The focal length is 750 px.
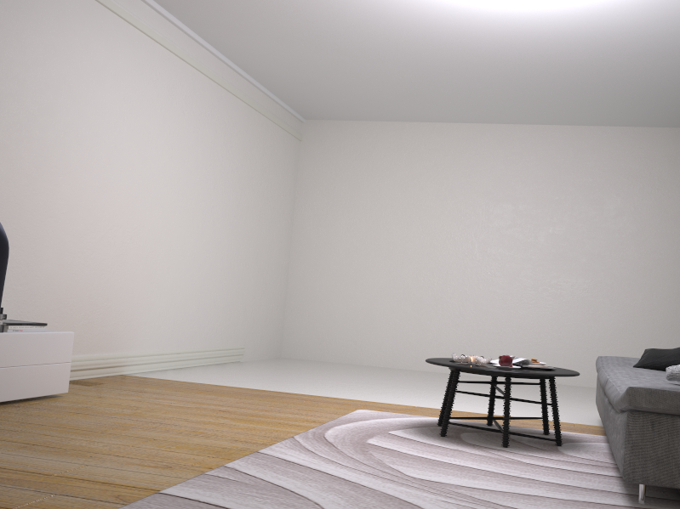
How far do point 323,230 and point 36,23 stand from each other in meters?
5.23

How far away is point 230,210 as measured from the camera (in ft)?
27.4

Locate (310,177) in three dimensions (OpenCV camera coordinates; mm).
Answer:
(-395, -1038, 10190)

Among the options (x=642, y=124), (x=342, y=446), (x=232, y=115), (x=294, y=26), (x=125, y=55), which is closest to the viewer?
(x=342, y=446)

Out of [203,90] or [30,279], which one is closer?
[30,279]

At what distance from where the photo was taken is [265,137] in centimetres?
914

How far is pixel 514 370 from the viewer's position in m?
4.24

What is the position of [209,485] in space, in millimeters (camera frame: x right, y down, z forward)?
(-491, 877, 2894)

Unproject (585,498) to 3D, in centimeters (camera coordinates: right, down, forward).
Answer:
(102, 102, 306)

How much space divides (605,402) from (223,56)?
5314 mm

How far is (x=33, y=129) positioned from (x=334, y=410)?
284 cm

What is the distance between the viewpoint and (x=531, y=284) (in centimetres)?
921

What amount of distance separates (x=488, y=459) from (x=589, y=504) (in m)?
0.85

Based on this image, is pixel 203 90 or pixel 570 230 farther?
pixel 570 230

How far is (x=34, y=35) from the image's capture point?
5336 millimetres

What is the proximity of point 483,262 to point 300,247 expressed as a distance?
8.08ft

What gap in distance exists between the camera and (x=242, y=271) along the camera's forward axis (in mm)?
8747

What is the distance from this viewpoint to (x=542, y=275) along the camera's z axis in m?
9.18

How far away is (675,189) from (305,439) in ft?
21.7

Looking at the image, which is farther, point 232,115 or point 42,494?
point 232,115

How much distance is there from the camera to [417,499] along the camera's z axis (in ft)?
9.43

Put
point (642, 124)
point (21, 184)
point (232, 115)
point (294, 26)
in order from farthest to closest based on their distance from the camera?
point (642, 124) → point (232, 115) → point (294, 26) → point (21, 184)

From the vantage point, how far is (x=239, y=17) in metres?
6.78
